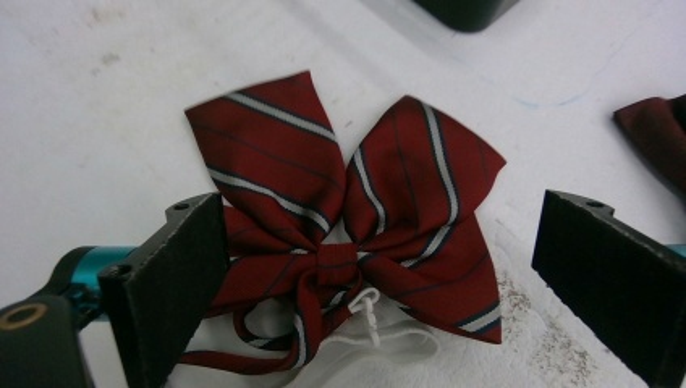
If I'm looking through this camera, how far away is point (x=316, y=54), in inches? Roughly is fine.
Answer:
7 in
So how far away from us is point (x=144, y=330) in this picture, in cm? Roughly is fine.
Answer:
6 cm
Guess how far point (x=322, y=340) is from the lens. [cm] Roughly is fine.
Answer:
13 cm
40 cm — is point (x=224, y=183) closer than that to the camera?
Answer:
Yes
